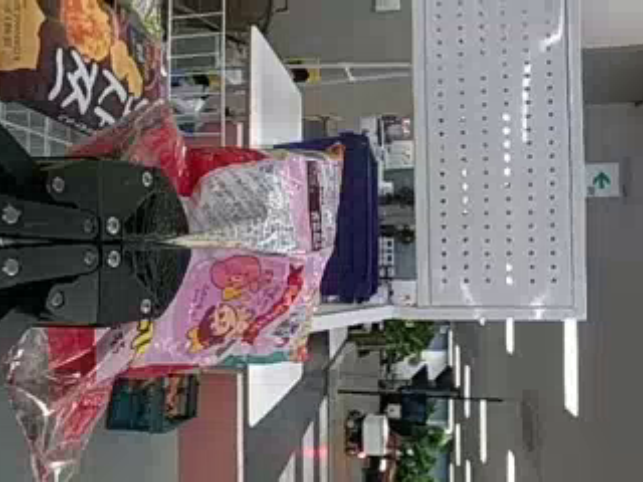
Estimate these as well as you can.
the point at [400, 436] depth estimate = 7.688m
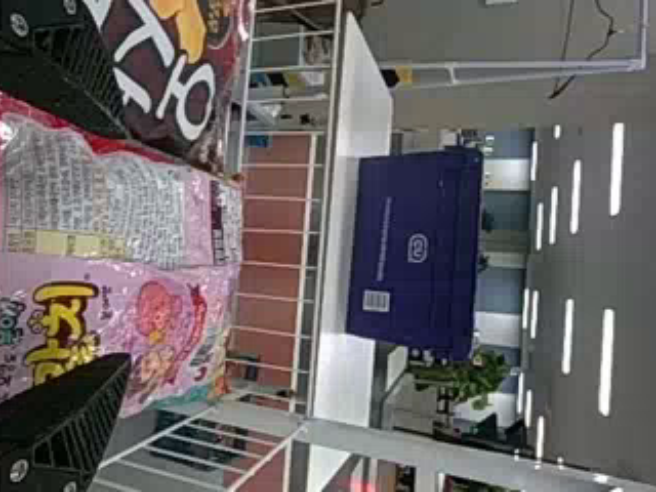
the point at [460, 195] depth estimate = 1.130m
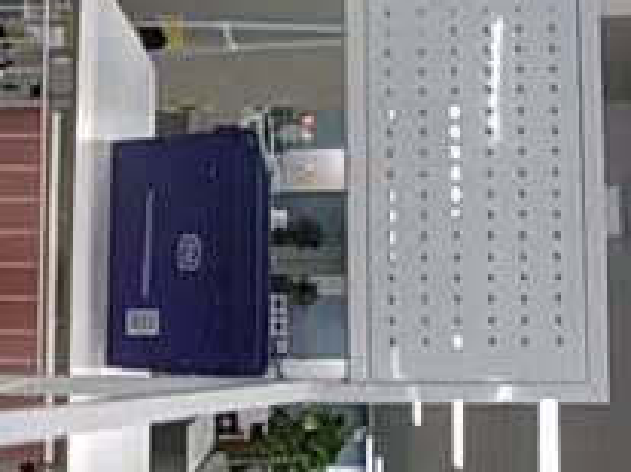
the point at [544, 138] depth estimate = 0.532m
